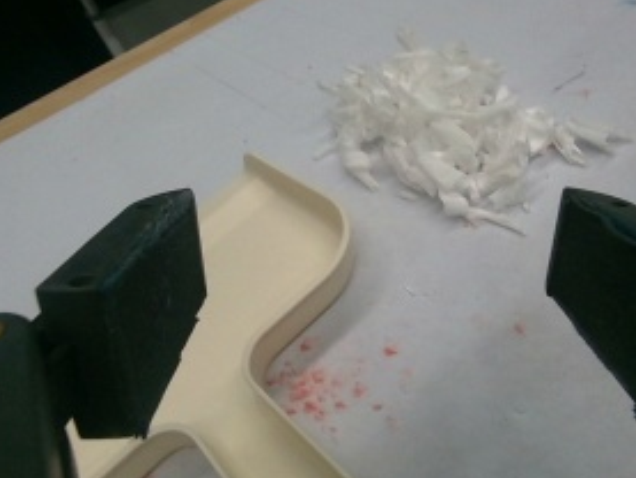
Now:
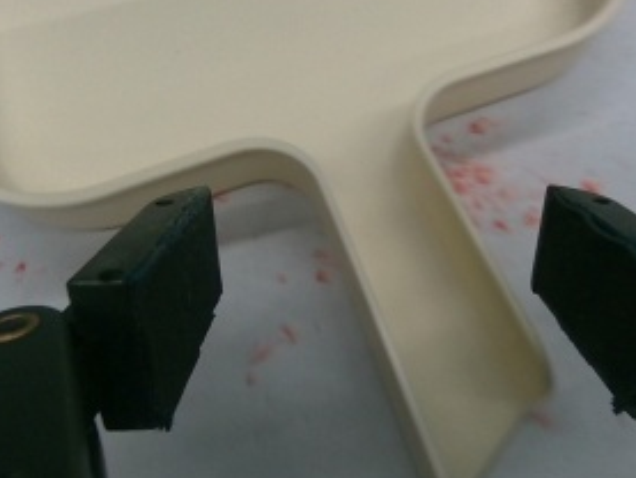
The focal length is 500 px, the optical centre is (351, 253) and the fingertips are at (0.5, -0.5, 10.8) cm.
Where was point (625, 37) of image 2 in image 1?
[380, 243]
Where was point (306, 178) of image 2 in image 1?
[190, 440]
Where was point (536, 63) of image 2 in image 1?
[327, 284]
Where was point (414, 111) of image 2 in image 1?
[244, 368]
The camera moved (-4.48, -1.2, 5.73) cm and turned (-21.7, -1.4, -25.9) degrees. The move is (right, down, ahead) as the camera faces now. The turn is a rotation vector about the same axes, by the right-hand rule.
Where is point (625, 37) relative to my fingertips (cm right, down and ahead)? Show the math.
Same point in image 1: (380, 243)
Lens distortion: small
Corrected for the turn = (380, 243) rotated by (21.7, 1.4, 25.9) degrees = (441, 68)
Disparity in x = 441 - 625 = -184 px
Pixels from centre = 441 - 351 = 90 px
Depth = (focal length * move right - pixels from centre * move ahead) / disparity = (500 * (-4.48) - 90 * 5.73) / (-184) = (-2240 - 515.7) / (-184) = -2755.7 / (-184) = 15.0 cm
Right of the camera = (x - centre x) * depth / focal length = (625 - 351) * 15.0 / 500 = 8.2 cm
Down from the camera = (y - centre y) * depth / focal length = (37 - 253) * 15.0 / 500 = -6.5 cm
Offset = (right, down, depth) - fingertips = (8.2, -6.5, 15.0) - (0.5, -0.5, 10.8) = (7.7, -6.0, 4.2) cm
Between the fingers? no
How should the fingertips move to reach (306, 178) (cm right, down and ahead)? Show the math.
Same point in image 1: (190, 440)
Lens distortion: small
Corrected for the turn = (190, 440) rotated by (21.7, 1.4, 25.9) degrees = (188, 167)
Disparity in x = 188 - 306 = -118 px
Pixels from centre = 188 - 351 = -163 px
Depth = (focal length * move right - pixels from centre * move ahead) / disparity = (500 * (-4.48) - (-163) * 5.73) / (-118) = (-2240 - (-933.99)) / (-118) = -1306.01 / (-118) = 11.1 cm
Right of the camera = (x - centre x) * depth / focal length = (306 - 351) * 11.1 / 500 = -1.0 cm
Down from the camera = (y - centre y) * depth / focal length = (178 - 253) * 11.1 / 500 = -1.7 cm
Offset = (right, down, depth) - fingertips = (-1.0, -1.7, 11.1) - (0.5, -0.5, 10.8) = (-1.5, -1.2, 0.3) cm
Between the fingers? maybe
